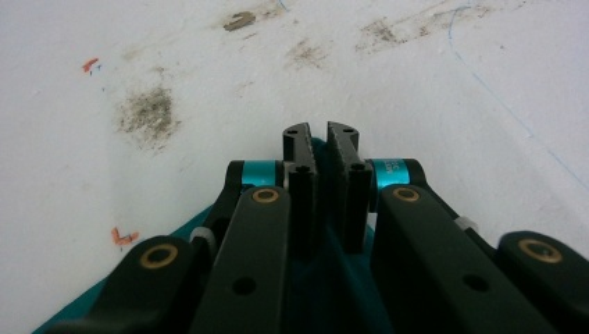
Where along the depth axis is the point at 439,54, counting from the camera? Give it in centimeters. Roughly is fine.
13

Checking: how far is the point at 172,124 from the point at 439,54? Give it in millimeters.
119

